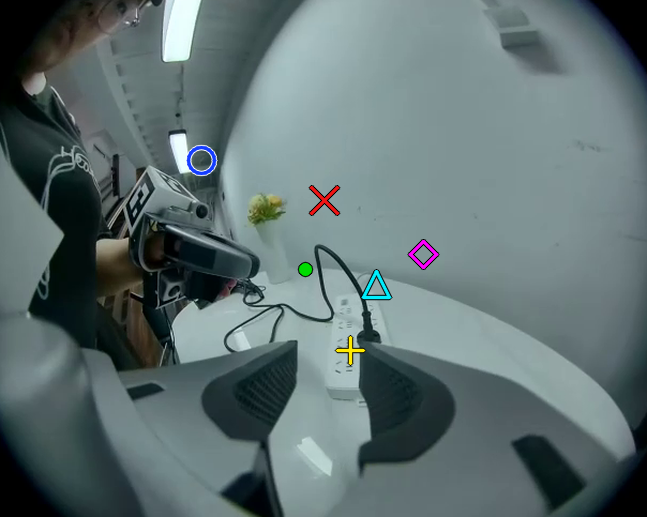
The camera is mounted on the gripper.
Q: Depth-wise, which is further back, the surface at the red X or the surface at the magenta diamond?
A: surface at the red X
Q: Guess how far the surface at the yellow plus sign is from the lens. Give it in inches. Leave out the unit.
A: 8.3
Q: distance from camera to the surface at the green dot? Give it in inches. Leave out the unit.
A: 27.9
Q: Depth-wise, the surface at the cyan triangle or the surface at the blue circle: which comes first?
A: surface at the cyan triangle
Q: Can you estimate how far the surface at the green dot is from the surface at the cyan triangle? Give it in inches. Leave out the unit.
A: 13.5
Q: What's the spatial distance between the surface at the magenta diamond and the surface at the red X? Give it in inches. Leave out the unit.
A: 16.6
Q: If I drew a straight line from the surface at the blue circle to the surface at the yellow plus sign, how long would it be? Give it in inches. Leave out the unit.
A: 145.8
